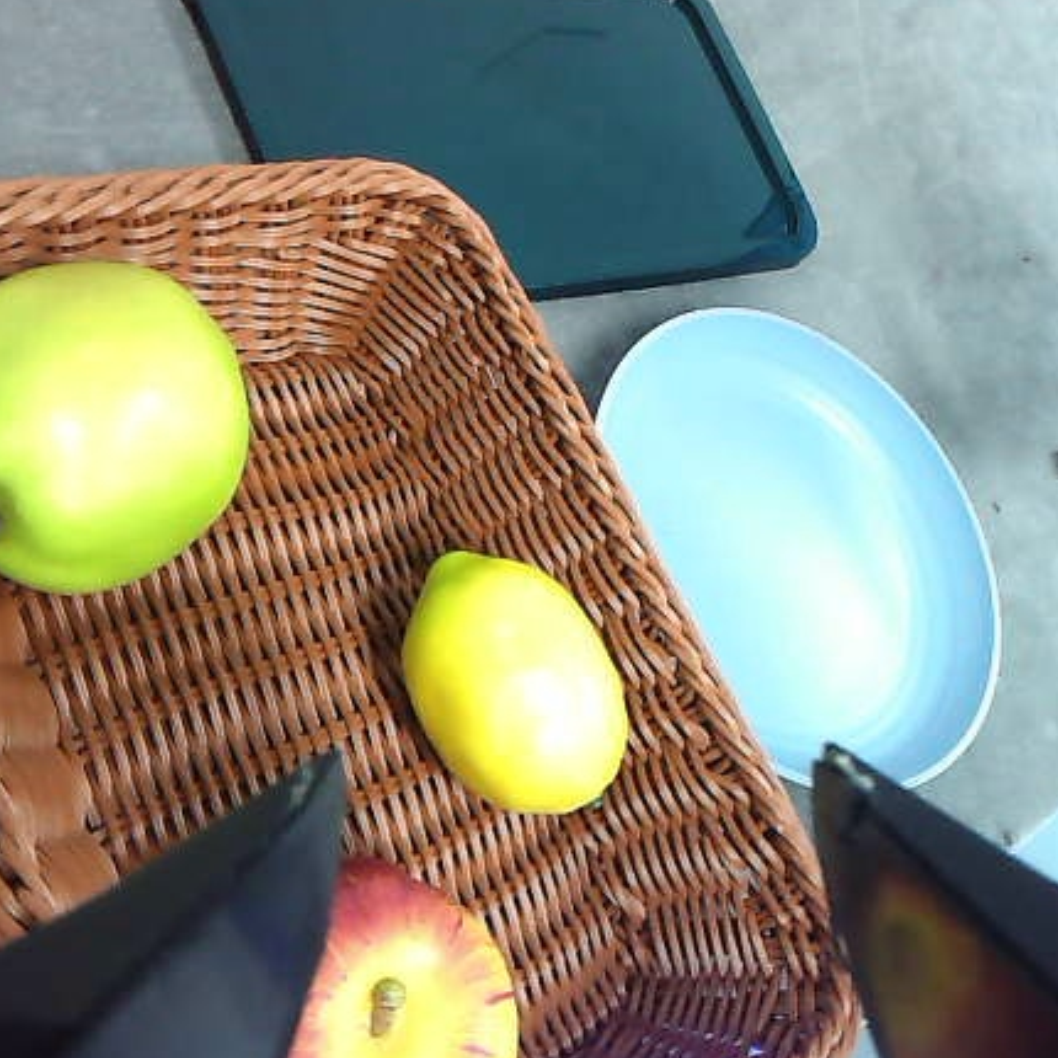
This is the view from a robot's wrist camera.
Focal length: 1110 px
How must the red-yellow apple at (394, 1037) translate in the camera frame (left/right, up/down, forward/back) to arrive where the yellow lemon at (515, 680) is?
A) 2.1 cm to the right / 6.7 cm down / 6.3 cm forward B) 2.1 cm to the left / 6.7 cm down / 6.3 cm forward C) 2.1 cm to the left / 6.7 cm up / 6.3 cm forward D) 2.1 cm to the right / 6.7 cm up / 6.3 cm forward
D) 2.1 cm to the right / 6.7 cm up / 6.3 cm forward
Is the yellow lemon wider than 2.4 cm in width?
A) No B) Yes
B) Yes
From the camera's view, to reach the brown wicker basket at (389, 436), which way must the blue-grey plate at (810, 535) travel horizontally?
A) right B) left
B) left
Given that the green apple at (79, 426) won't move, must the yellow lemon go left or right to reach it?
A) right B) left
B) left
Does the yellow lemon need to move down or up in the image so that it reaches the flat black tray at (488, 116)?
A) down B) up
B) up
If the robot picked up the green apple at (79, 426) and set it down at the flat black tray at (488, 116), would the object move farther from the camera or closer to the camera?
A) closer B) farther
B) farther
If the robot picked up the blue-grey plate at (810, 535), which horizontal direction would it need to carry it to reach the flat black tray at (488, 116)?
A) left B) right
A) left
